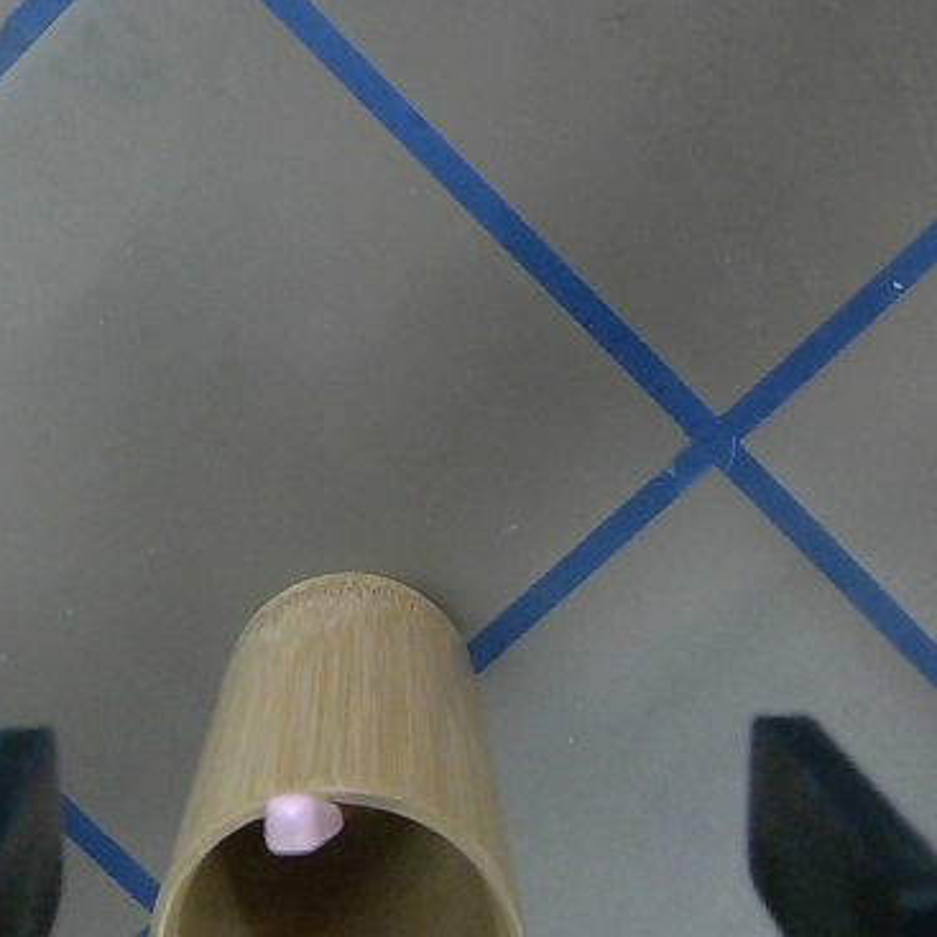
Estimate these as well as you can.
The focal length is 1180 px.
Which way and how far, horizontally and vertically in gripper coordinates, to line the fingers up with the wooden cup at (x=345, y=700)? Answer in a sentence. In the end effector's frame, pointing the fingers straight at the wooden cup at (x=345, y=700) calls for a shift of 0.1 in left and 1.8 in down.
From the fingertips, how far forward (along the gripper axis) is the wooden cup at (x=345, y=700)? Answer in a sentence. The approach depth from the fingertips to the wooden cup at (x=345, y=700) is about 5.0 in.
